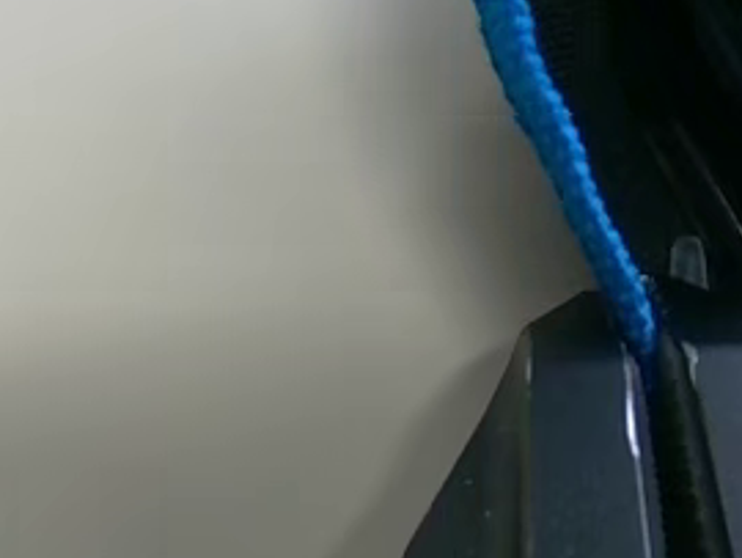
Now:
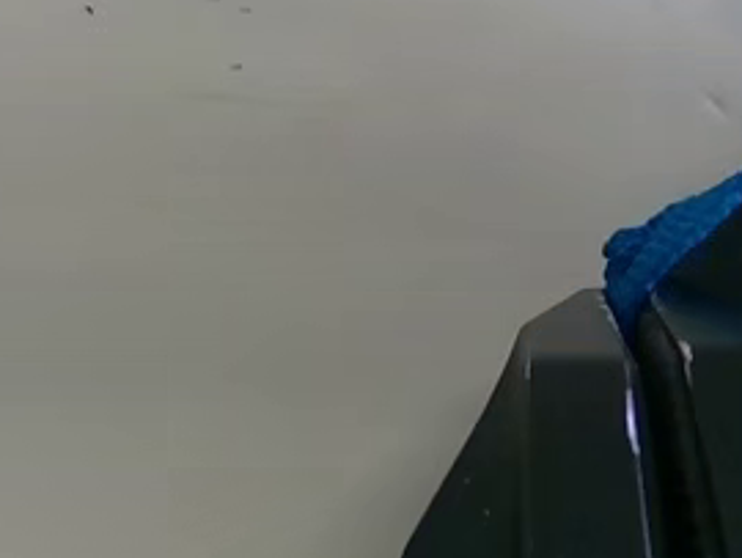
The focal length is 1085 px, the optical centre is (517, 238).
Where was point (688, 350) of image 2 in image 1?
on the gripper
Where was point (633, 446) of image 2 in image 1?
on the gripper
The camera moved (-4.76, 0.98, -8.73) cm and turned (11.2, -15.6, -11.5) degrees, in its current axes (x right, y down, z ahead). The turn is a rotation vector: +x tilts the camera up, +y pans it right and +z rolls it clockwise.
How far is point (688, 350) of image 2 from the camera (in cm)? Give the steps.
Match in image 1: it moves with the camera, so can't triangulate
Depth by eye ≈ 7.4 cm
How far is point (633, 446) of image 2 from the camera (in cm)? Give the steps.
Match in image 1: it moves with the camera, so can't triangulate
Depth by eye ≈ 6.7 cm
